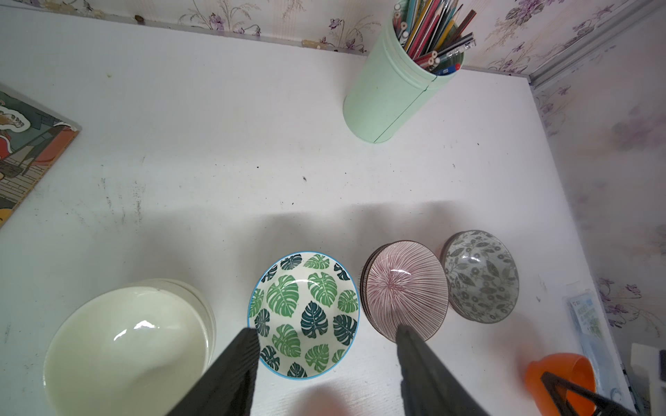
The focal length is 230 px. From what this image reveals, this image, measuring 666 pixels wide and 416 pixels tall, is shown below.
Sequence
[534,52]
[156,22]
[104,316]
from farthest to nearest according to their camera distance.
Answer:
[534,52], [156,22], [104,316]

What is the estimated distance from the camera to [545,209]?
1.625 ft

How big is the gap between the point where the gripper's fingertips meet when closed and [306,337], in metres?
0.214

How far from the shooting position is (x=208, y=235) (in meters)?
0.303

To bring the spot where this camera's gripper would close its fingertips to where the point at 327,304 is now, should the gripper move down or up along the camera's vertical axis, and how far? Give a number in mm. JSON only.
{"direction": "down", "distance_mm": 68}

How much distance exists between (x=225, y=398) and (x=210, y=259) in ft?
0.854

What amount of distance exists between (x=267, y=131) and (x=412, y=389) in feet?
1.129

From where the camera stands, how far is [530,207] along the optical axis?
1.588 feet

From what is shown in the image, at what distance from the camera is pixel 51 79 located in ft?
0.956

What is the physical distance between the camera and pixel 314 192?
1.169ft

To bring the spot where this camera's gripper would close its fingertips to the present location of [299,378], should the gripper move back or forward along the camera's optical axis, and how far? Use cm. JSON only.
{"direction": "forward", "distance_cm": 14.0}

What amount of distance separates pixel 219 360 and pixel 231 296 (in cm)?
24.4

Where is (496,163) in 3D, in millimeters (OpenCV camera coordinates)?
(348, -82, 484)

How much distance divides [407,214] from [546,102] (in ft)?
1.920

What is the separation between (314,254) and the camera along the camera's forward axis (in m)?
0.268

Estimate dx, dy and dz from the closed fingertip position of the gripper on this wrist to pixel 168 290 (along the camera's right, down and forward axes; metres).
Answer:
(-0.135, 0.017, 0.102)

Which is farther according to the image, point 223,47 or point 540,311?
point 540,311

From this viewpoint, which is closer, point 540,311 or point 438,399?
point 438,399

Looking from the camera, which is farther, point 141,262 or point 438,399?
point 141,262

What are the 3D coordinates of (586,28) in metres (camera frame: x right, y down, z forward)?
(0.568, -0.364, 0.514)

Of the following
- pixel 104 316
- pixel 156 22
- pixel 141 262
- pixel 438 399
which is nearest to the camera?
pixel 438 399

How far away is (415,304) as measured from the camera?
316mm

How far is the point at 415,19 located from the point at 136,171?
0.391m

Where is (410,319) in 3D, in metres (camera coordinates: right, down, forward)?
(0.107, 0.140, 0.306)

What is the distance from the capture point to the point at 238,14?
37.5 cm

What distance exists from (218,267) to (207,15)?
0.367 meters

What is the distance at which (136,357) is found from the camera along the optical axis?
226 millimetres
